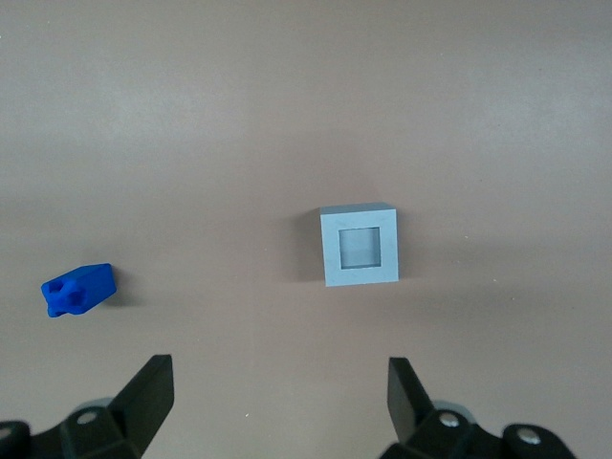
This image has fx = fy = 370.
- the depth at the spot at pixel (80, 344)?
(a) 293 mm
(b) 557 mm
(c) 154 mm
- b
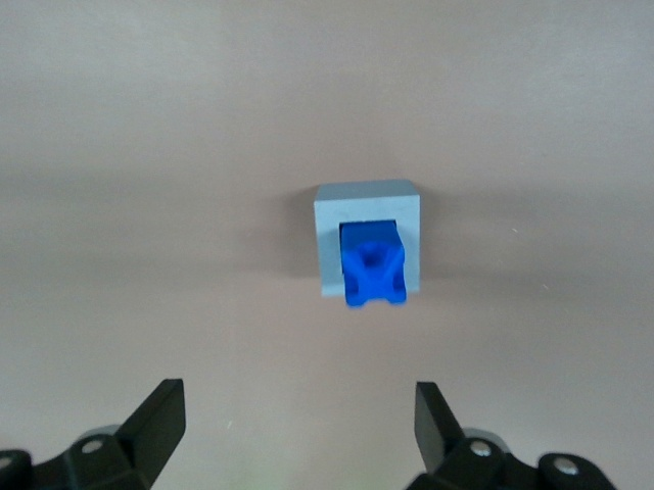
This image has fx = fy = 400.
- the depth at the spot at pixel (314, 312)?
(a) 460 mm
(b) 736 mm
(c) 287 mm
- a
